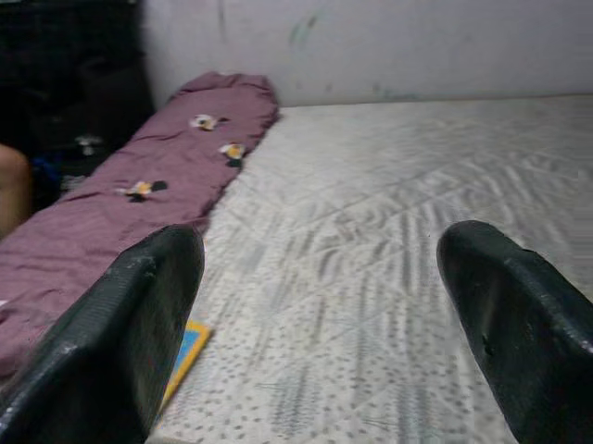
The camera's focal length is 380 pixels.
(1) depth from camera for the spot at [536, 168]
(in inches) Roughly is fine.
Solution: about 35 in
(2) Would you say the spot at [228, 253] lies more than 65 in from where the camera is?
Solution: no
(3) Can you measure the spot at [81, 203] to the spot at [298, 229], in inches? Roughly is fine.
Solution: about 23 in
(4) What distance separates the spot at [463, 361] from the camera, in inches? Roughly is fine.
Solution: about 19 in
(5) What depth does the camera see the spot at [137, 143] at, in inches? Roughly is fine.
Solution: about 49 in
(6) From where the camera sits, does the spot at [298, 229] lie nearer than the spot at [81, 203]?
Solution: yes
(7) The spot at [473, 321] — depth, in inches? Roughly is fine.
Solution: about 3 in
